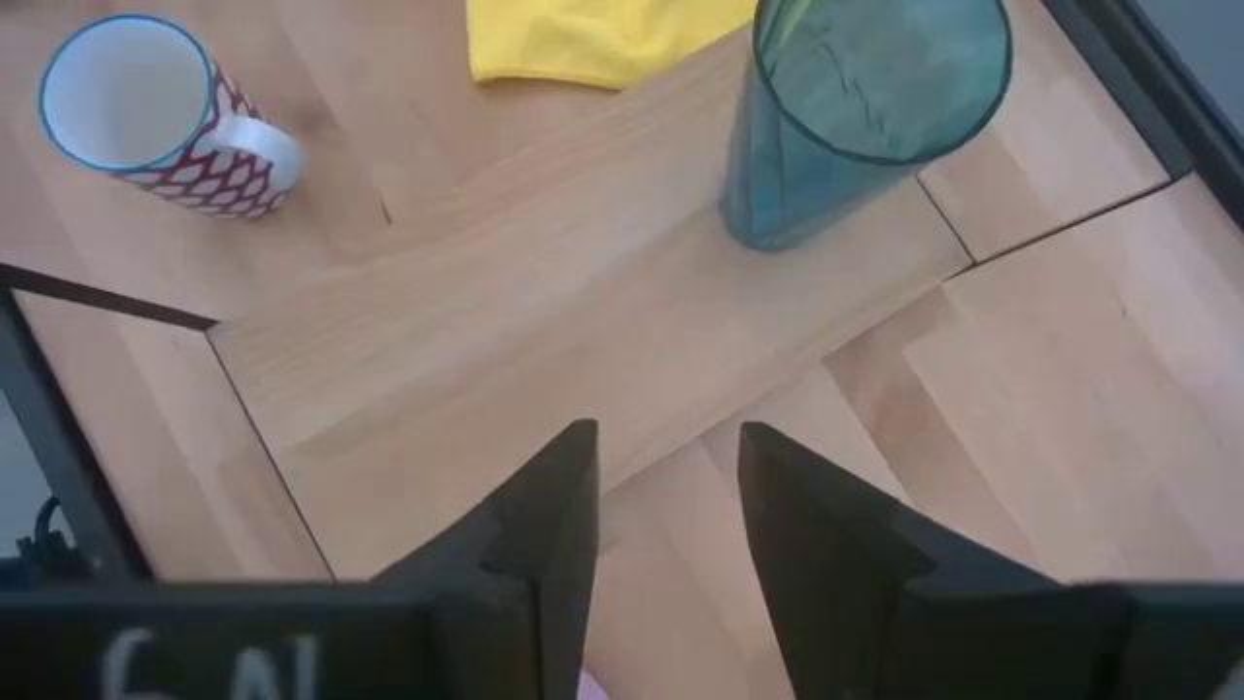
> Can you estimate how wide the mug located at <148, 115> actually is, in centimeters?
7.4 centimeters
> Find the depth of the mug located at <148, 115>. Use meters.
0.309 meters
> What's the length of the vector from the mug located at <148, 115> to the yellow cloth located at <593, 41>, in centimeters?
25.6 centimeters
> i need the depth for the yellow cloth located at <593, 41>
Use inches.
16.3 inches
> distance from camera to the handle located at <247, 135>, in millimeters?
326 millimeters
